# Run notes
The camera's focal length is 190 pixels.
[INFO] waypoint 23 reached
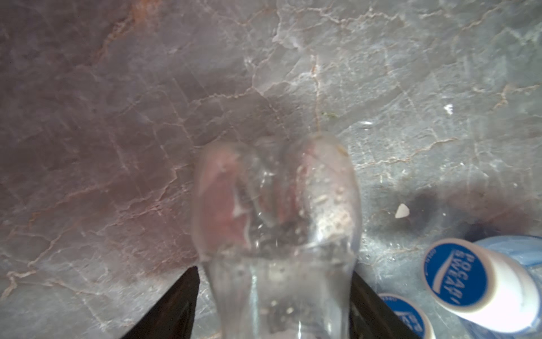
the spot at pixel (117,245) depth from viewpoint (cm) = 10.6
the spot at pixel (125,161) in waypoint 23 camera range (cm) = 9.9
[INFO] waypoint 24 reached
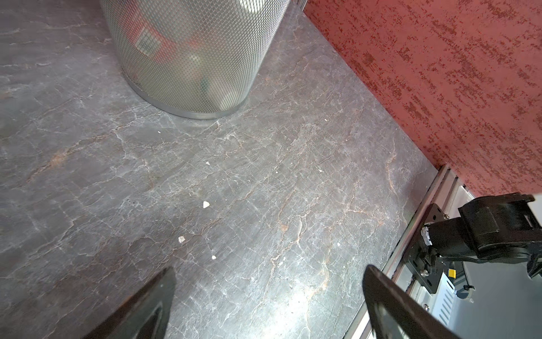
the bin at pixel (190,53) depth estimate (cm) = 22.0
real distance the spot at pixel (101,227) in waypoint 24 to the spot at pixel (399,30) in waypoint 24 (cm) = 78.2
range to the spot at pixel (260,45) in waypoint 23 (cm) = 9.4
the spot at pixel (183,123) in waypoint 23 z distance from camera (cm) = 9.8
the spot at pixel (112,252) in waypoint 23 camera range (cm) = 10.6
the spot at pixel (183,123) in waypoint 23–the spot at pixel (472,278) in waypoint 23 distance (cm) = 14.3
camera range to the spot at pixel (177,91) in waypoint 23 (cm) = 9.5
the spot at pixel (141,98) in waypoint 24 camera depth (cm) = 28.8
